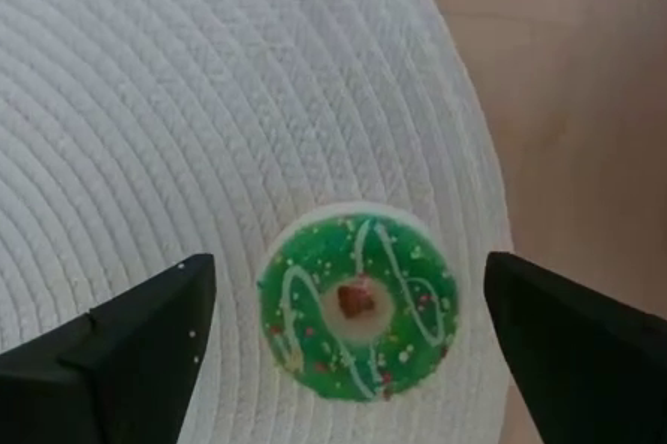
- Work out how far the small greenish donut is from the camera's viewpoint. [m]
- Its depth is about 0.108m.
